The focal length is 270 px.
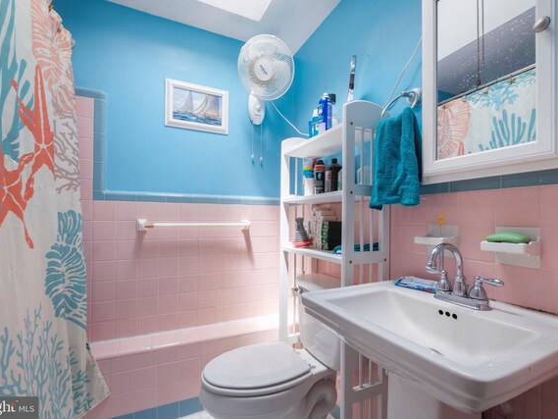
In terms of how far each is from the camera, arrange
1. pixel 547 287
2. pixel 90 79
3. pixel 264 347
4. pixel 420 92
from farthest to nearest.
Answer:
pixel 90 79
pixel 264 347
pixel 420 92
pixel 547 287

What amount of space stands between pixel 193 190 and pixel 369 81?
122 cm

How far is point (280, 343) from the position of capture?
135 centimetres

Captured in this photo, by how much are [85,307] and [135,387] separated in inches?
21.2

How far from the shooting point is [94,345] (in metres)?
1.47

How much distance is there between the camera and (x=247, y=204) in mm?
1884

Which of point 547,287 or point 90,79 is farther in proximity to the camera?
point 90,79

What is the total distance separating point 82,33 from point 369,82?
5.30ft

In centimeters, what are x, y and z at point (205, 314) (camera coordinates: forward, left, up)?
(174, 48, -68)

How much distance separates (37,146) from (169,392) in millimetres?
1356

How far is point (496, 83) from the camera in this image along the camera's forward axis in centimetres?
77

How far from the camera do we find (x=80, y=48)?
1520mm

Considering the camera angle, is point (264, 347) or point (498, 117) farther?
point (264, 347)

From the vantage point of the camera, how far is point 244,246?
6.10ft

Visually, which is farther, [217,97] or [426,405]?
[217,97]

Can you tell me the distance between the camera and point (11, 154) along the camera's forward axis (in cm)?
73

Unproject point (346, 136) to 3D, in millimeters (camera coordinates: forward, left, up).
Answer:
(1050, -271, 289)

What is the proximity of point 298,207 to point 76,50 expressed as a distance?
1.58 m

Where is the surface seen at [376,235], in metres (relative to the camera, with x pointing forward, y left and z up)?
(1.23, -0.46, -0.12)

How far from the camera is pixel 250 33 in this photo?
1816 millimetres

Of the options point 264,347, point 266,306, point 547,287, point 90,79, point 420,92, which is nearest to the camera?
point 547,287

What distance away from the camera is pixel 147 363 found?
1438mm

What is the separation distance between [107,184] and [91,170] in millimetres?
110
